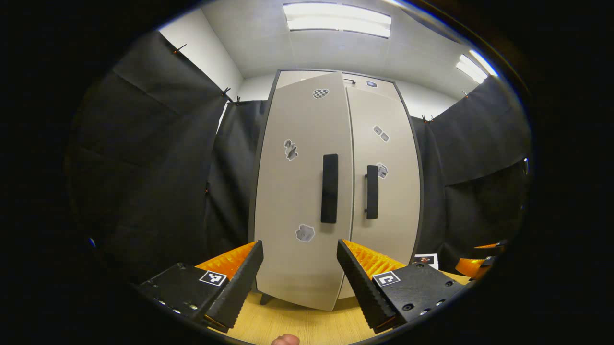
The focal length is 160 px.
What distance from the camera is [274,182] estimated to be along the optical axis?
382 mm

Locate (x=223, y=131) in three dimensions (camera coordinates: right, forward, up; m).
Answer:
(-0.552, 0.882, 0.329)

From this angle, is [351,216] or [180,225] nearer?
[351,216]

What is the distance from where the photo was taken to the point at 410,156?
0.377 meters

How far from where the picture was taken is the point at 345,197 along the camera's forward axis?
0.319m

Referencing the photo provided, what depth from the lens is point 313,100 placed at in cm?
40.4

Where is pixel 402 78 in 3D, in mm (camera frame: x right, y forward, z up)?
(1799, 1872, 2021)

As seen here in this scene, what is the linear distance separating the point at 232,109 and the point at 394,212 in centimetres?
118.0

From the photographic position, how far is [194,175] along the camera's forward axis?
67.4 cm

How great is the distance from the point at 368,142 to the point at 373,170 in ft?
0.289

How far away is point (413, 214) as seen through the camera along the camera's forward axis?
0.346 m

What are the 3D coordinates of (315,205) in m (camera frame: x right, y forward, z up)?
(0.021, 0.337, -0.079)

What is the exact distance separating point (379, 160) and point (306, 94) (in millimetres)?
314

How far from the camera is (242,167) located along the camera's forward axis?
87.1 centimetres

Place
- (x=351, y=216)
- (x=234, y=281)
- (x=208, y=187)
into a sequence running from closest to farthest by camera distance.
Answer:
(x=234, y=281) → (x=351, y=216) → (x=208, y=187)

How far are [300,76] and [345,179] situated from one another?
520 millimetres

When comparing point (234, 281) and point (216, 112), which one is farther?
point (216, 112)

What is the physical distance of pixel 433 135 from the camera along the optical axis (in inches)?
38.50

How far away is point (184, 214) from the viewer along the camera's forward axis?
571 millimetres

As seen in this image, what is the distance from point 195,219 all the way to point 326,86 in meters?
0.906

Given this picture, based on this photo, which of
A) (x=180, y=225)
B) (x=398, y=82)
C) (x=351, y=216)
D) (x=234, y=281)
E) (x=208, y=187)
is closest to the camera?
(x=234, y=281)

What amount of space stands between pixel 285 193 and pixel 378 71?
9.468 feet

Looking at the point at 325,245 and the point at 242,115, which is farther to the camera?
the point at 242,115
